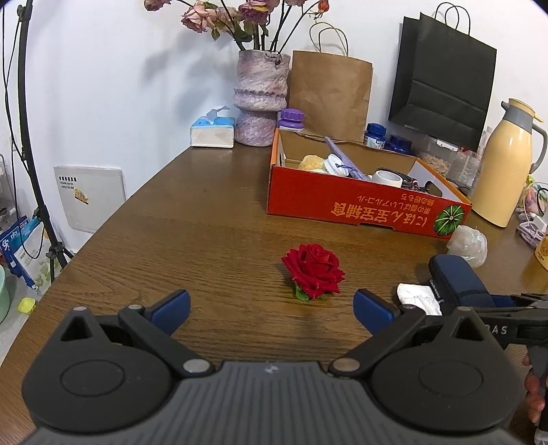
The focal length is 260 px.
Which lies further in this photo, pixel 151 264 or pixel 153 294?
pixel 151 264

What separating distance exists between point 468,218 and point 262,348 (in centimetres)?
52.5

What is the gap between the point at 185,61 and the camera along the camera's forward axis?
0.586m

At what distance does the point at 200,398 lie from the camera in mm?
45

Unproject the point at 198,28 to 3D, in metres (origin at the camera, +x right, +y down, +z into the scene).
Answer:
(-0.144, -0.390, 0.369)

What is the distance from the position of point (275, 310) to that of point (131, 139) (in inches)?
30.97

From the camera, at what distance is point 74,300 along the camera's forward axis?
0.181 meters

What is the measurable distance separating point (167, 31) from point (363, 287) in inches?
31.37

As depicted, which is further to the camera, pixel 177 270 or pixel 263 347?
pixel 177 270

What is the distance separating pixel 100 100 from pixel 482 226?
3.792 feet

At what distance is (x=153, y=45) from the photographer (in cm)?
55.0

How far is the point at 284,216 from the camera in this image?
0.346 m

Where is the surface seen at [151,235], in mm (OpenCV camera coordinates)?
(-142, 8, 280)

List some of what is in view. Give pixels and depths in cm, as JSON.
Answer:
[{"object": "vase", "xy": [260, 99], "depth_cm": 52.5}]

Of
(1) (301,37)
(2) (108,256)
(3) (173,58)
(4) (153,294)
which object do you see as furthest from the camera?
(3) (173,58)

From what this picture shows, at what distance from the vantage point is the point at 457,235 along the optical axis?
0.930ft

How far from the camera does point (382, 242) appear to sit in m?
0.322

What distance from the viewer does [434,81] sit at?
17.89 inches
